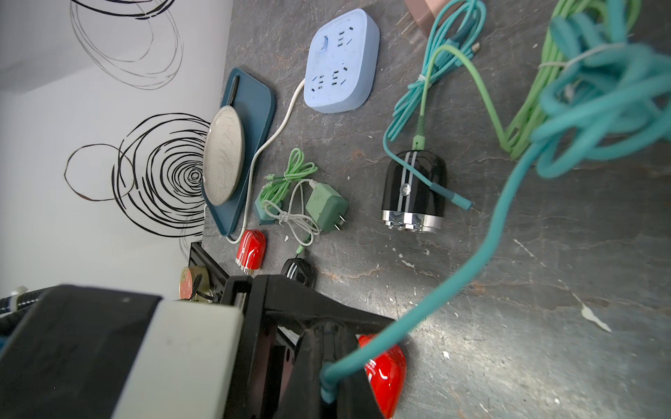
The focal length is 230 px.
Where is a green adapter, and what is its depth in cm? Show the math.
Location: (327, 205)
Opposite edges: (310, 195), (343, 223)
Size in the image = sqrt((343 - 310)^2 + (223 - 195)^2) = 43 px
Actual size ≈ 5.4 cm
Depth = focal length * actual size / size in the image = 230 * 5.4 / 43 = 28.9 cm
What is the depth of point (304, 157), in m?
0.34
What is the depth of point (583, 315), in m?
0.15
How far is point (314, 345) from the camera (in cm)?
8.3
